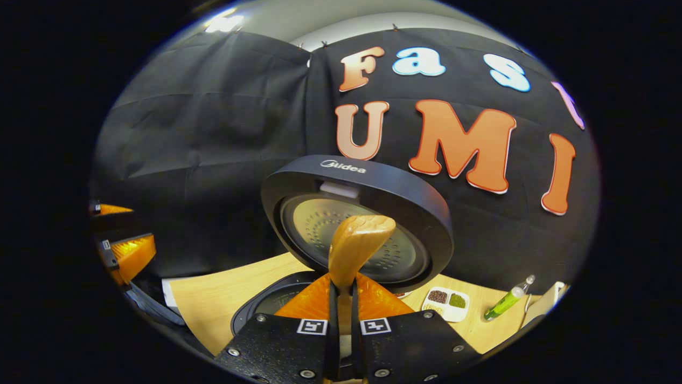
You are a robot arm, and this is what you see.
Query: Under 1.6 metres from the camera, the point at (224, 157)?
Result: Yes
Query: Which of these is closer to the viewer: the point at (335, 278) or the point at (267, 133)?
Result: The point at (335, 278)
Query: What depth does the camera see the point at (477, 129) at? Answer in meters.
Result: 0.393 metres
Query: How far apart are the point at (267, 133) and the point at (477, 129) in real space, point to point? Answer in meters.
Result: 1.025 metres
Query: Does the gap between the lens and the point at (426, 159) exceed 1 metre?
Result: No
